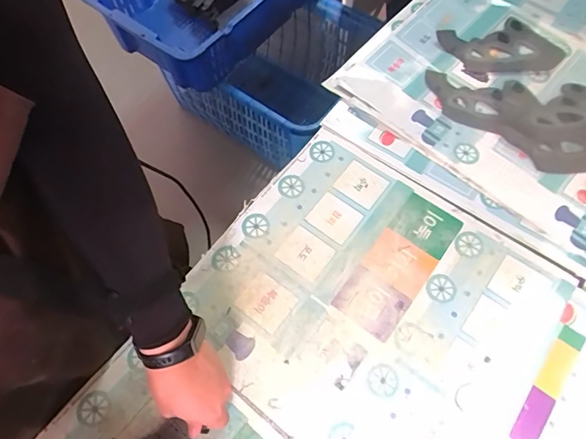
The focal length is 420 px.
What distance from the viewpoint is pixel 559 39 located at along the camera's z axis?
84.5cm

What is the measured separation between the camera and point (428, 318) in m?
0.561

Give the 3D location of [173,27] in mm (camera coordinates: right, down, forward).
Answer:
(-378, -608, 1314)

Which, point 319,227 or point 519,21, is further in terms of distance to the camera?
point 519,21

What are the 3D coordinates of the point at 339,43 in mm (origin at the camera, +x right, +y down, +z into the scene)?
(169, -635, 1502)

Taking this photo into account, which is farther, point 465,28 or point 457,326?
point 465,28

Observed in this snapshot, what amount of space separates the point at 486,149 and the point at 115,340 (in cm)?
63.3

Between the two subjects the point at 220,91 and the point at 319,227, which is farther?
the point at 220,91

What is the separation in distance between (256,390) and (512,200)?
0.472 metres

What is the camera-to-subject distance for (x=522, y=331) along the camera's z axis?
22.04 inches

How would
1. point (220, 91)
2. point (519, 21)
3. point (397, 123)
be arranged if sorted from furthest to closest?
1. point (220, 91)
2. point (519, 21)
3. point (397, 123)

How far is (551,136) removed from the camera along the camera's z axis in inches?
27.28

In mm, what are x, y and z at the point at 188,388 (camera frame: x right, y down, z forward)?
(-107, 173, 426)

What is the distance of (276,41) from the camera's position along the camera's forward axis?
1803mm

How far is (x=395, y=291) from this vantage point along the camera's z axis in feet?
1.891

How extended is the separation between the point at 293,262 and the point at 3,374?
1.138 ft

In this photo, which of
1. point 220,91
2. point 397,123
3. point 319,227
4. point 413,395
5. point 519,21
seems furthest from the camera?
point 220,91

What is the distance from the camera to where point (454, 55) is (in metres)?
0.786

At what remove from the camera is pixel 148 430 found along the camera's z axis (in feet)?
1.626

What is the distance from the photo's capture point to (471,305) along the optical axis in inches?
22.46

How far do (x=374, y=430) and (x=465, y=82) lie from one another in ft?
2.006

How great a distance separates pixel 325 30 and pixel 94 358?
4.495 feet

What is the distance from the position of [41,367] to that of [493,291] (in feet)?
1.820
